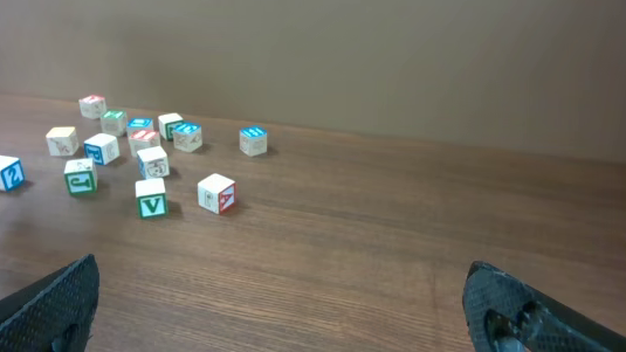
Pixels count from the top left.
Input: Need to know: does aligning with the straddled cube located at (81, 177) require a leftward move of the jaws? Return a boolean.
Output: True
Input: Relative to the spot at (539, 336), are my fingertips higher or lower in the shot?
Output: In the shot, the fingertips appear higher than the spot at (539, 336).
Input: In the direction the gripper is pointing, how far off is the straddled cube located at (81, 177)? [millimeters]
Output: That'd be 299 mm.
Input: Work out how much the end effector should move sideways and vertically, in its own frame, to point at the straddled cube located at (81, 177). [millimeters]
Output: Shift 229 mm to the left and 145 mm down.
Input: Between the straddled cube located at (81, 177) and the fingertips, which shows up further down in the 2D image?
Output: In the 2D image, the fingertips appear further down.
